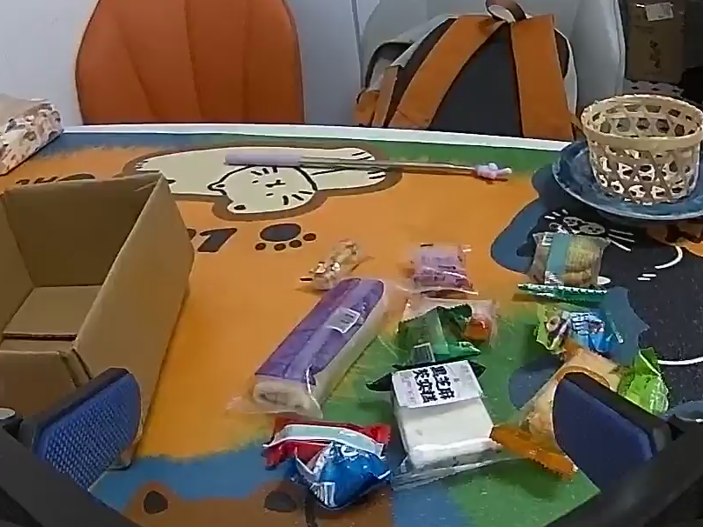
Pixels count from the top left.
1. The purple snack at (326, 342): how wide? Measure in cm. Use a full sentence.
The real-world width of the purple snack at (326, 342) is close to 4.2 cm.
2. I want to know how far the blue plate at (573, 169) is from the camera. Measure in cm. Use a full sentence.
The range from the camera to the blue plate at (573, 169) is 54.7 cm.
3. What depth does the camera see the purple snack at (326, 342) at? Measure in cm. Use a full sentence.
The range from the camera to the purple snack at (326, 342) is 39.5 cm.
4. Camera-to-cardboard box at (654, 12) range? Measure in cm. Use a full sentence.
The cardboard box at (654, 12) sits 257.4 cm from the camera.
